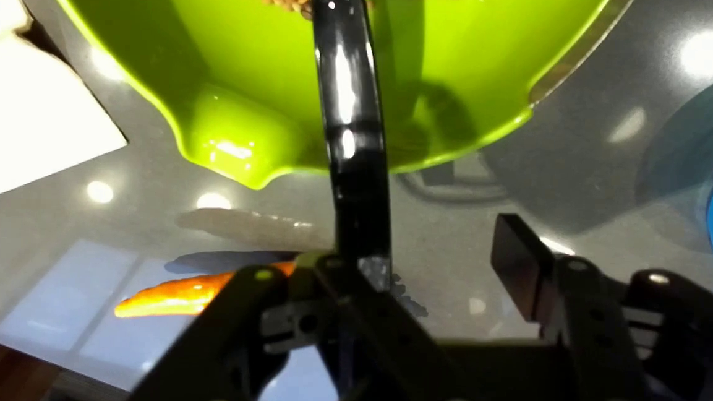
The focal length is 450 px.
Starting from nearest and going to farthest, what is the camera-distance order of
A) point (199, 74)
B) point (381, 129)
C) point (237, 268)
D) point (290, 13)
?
point (381, 129) < point (199, 74) < point (290, 13) < point (237, 268)

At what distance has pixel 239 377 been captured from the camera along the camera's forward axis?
0.092m

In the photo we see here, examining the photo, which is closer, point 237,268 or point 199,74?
point 199,74

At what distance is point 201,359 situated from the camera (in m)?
0.087

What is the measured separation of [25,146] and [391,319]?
0.312 m

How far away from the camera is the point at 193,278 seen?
0.303 metres

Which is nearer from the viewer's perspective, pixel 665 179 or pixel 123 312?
pixel 665 179

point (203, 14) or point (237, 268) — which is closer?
point (203, 14)

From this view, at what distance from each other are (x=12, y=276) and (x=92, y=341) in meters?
0.096

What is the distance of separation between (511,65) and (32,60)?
0.847ft

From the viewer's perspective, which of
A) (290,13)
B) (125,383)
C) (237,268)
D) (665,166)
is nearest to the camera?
(290,13)

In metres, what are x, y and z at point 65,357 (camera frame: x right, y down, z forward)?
(-0.302, 0.163, 0.468)

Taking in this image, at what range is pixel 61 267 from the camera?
37.5 centimetres

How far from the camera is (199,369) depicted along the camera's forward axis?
85mm

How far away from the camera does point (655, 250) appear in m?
0.282

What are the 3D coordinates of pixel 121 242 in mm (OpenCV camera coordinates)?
(-181, 32, 346)

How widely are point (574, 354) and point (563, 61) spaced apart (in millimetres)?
94

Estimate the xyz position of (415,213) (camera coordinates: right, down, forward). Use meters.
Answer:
(0.037, 0.008, 0.290)

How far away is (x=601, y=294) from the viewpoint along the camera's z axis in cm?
10.6

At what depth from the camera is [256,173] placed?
0.177m

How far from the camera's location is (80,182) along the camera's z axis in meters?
0.314

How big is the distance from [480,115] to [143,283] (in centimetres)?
32.4

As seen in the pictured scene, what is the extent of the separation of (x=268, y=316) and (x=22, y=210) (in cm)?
32.9
